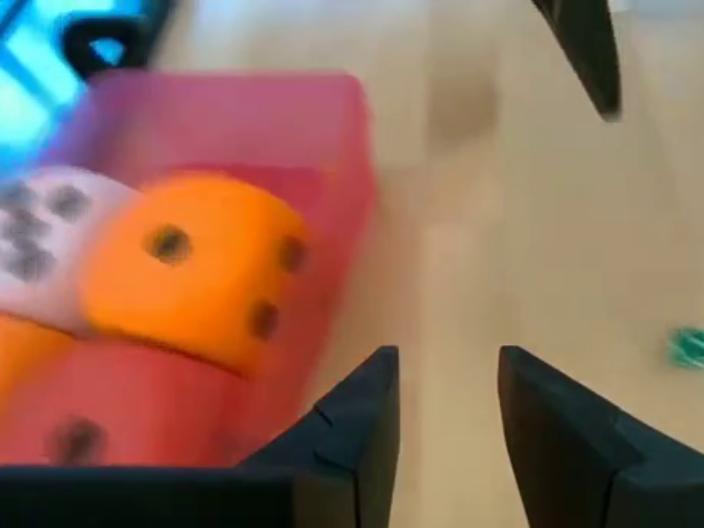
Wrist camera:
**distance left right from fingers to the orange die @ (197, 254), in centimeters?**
Approximately 9.0 cm to the left.

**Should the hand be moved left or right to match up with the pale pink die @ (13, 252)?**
Pretty sure it's left.

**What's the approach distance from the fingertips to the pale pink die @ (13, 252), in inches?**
Around 4.3 in to go.

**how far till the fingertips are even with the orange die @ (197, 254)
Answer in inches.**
The orange die @ (197, 254) is 3.6 in ahead.

